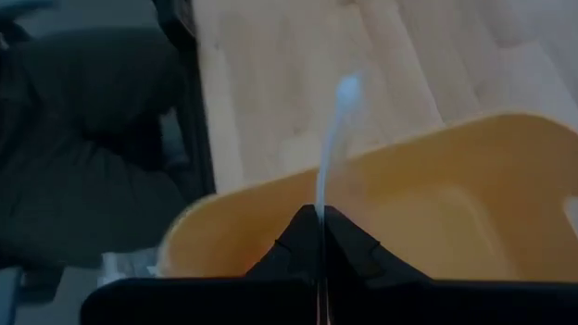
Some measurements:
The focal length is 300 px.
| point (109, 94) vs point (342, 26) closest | point (342, 26) |
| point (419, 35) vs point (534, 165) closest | point (534, 165) |
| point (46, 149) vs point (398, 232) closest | point (398, 232) |
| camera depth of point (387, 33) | 337 mm |
